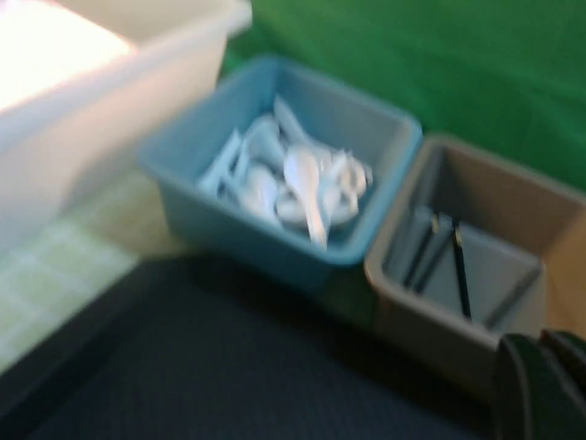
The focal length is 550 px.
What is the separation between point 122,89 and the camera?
53.2 cm

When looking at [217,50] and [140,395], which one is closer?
[140,395]

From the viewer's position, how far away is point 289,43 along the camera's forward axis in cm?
70.9

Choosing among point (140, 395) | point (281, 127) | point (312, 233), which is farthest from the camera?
point (281, 127)

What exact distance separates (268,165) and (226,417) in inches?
12.38

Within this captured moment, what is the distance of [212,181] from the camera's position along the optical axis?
0.602 metres

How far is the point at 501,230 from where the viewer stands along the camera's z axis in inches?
25.85

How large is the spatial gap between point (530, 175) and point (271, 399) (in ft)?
1.278

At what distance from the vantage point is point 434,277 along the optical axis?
0.598 metres

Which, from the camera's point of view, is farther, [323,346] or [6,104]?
[6,104]

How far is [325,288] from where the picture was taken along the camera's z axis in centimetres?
54.4

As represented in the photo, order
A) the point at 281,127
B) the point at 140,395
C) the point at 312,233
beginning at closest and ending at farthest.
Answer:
1. the point at 140,395
2. the point at 312,233
3. the point at 281,127

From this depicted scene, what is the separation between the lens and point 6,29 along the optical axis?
0.758 metres

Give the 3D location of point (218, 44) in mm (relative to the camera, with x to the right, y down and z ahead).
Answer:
(-84, -200, 647)

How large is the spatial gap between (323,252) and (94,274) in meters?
0.214

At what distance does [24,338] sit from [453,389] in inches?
13.99

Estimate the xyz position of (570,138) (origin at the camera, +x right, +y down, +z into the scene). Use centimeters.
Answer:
(31.3, -9.2, 60.8)

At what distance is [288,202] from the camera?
1.939 feet

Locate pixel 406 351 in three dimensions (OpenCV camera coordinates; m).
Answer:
(0.101, 0.117, 0.486)

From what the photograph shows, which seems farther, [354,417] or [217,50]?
[217,50]

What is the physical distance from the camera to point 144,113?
1.940ft

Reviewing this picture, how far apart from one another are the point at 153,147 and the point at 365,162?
287 millimetres

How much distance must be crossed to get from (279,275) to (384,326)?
11.1cm
